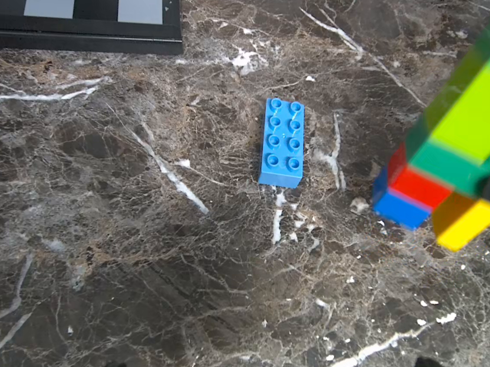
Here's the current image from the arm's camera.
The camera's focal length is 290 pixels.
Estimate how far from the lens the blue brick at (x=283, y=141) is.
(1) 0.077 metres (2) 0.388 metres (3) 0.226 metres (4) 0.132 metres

3

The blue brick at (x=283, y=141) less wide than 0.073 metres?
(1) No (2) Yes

2

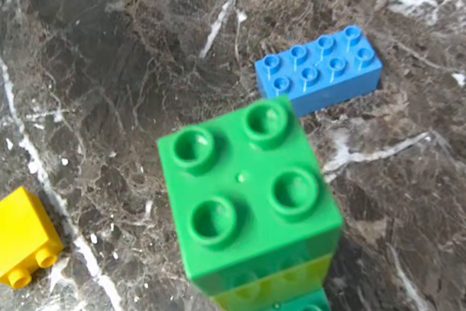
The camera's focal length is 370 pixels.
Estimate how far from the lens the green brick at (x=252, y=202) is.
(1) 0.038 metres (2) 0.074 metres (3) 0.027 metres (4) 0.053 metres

2

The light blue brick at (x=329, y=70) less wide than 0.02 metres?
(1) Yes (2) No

2

